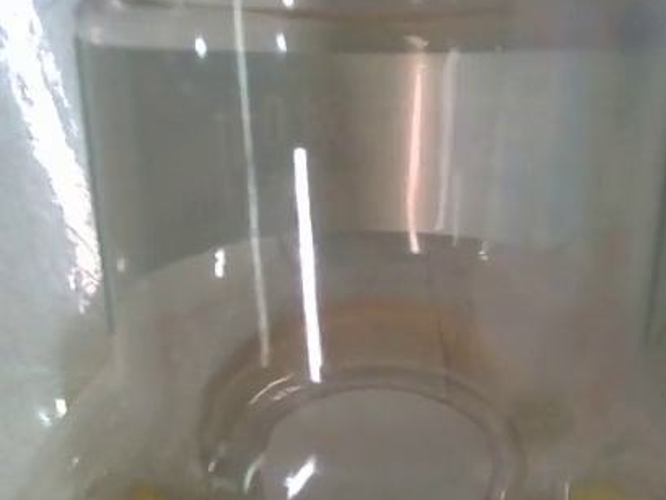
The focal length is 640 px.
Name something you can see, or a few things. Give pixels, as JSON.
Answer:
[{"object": "clear plastic bottle", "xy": [365, 264]}]

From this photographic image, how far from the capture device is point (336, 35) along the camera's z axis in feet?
0.241

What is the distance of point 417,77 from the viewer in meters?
0.074

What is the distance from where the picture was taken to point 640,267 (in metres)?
0.076

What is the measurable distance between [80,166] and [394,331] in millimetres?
42

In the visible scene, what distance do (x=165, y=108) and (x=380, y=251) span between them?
0.030 m

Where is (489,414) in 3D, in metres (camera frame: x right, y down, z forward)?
(0.020, 0.021, 0.082)

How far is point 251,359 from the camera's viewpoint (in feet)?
0.271

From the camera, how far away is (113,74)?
0.073 meters

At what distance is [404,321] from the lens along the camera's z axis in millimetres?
80

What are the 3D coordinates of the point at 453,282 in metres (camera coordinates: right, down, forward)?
(0.015, 0.004, 0.079)

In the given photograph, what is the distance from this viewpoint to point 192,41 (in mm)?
73

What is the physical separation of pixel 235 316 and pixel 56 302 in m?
0.022

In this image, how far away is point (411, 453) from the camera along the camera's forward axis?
0.082m
